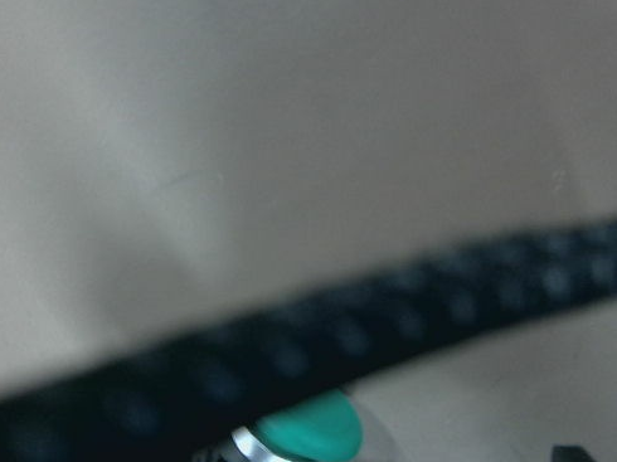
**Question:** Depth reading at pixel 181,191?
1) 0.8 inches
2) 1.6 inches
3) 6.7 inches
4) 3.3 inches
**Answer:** 3

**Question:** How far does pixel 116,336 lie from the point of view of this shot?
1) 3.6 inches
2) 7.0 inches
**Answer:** 2

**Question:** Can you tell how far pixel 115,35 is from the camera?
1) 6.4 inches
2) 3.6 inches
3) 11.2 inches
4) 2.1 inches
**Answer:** 1

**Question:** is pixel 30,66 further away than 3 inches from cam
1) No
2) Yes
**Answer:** 2

